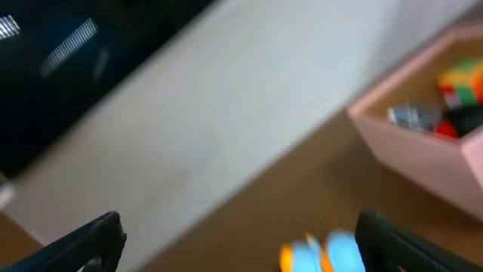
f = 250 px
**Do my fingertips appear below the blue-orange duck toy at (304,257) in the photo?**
No.

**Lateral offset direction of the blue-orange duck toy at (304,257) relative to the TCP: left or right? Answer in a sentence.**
The side of the gripper that the blue-orange duck toy at (304,257) is on is the right.

